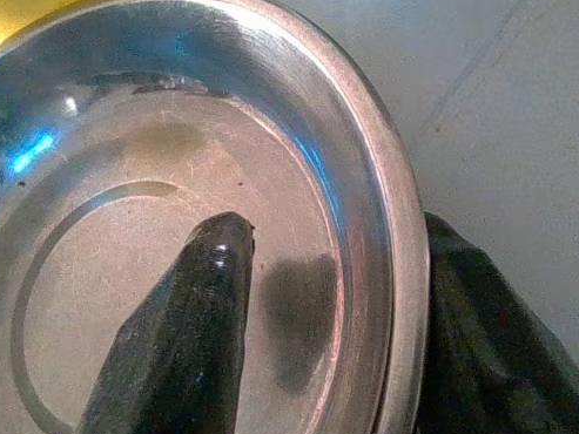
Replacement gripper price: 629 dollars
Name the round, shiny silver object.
A metal plate or shallow bowl

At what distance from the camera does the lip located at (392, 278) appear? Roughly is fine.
~0.07 meters

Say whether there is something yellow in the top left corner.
Yes, there is a yellow area in the top left corner.

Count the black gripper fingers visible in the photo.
Two

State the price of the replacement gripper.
629 dollars

